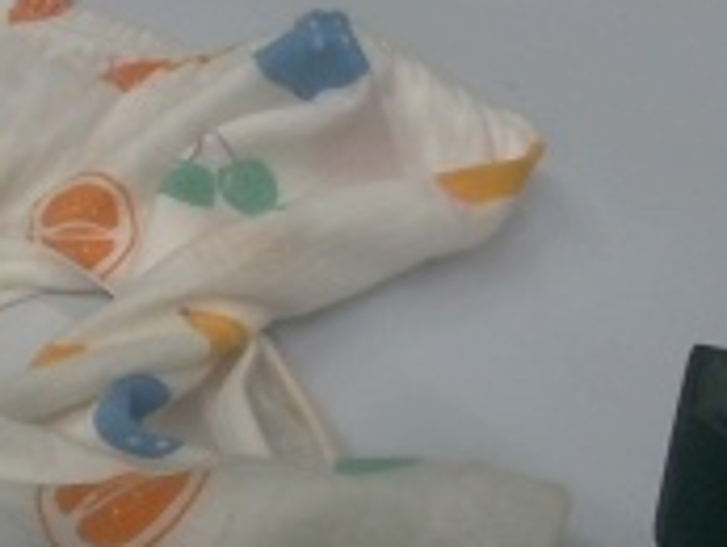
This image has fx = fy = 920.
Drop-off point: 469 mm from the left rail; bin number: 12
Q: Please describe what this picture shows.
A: The picture shows a crumpled cream-coloured fabric item printed with colourful fruit, lying on a pale grey surface, with part of a dark object visible at the right edge.
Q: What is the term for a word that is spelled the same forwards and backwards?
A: A palindrome
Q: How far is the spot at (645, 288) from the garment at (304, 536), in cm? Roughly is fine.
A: Straight line: 12 cm.
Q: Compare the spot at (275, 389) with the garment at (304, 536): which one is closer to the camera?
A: That would be the garment at (304, 536).
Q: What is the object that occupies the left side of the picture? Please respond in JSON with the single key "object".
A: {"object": "fruit-print fabric item"}
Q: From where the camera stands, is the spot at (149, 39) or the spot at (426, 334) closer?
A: Going with the spot at (426, 334).
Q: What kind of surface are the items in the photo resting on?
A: A plain, pale grey surface
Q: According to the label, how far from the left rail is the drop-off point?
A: The drop-off point is 469 mm from the left rail.
